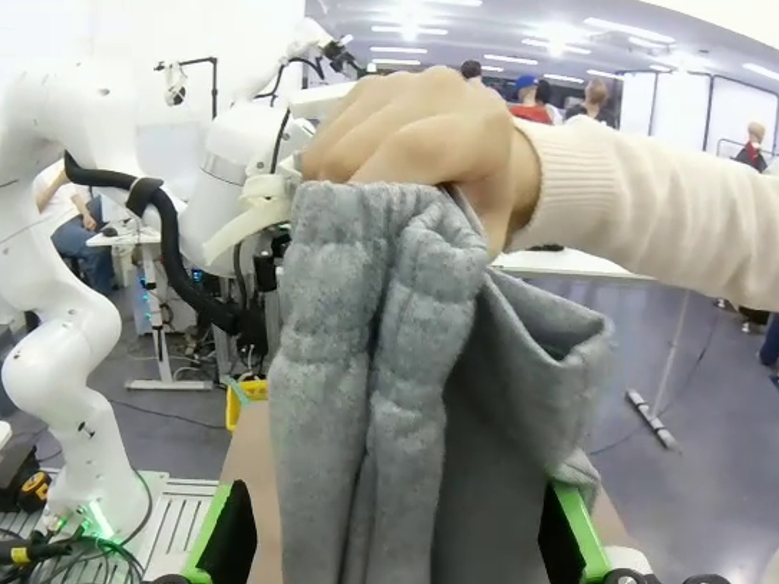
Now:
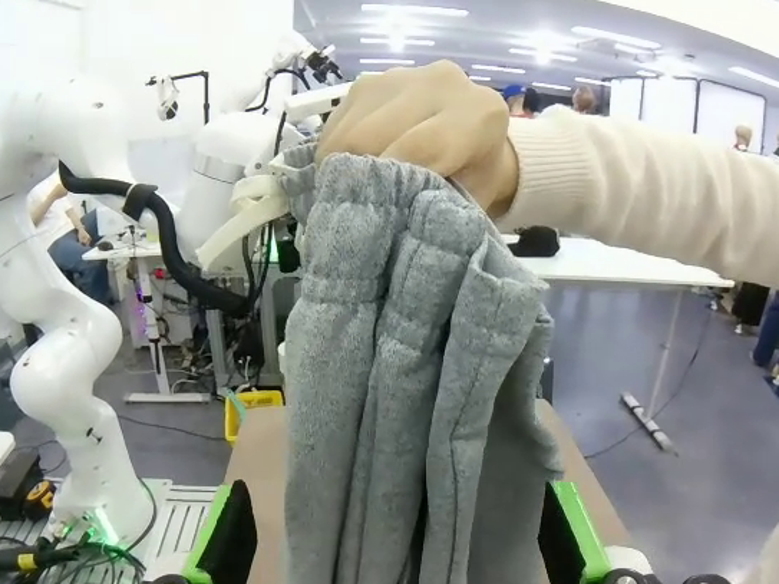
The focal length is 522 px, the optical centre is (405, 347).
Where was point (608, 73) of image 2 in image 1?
[622, 67]
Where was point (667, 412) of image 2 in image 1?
[673, 411]
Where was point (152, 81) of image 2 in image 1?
[160, 66]
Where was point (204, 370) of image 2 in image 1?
[207, 358]
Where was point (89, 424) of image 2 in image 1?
[82, 417]
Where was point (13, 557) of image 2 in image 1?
[7, 550]
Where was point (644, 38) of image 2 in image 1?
[659, 32]
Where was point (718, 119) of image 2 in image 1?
[731, 116]
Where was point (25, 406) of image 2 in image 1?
[16, 399]
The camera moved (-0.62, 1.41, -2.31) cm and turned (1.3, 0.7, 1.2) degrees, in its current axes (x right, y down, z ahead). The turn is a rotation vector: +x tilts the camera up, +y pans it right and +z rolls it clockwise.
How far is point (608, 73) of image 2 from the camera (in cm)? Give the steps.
In image 1: (622, 67)
Lens distortion: too large to triangulate
Estimated depth ≈ 562.0 cm
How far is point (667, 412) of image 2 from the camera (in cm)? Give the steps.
In image 1: (673, 411)
Lens distortion: too large to triangulate
Estimated depth ≈ 255.6 cm
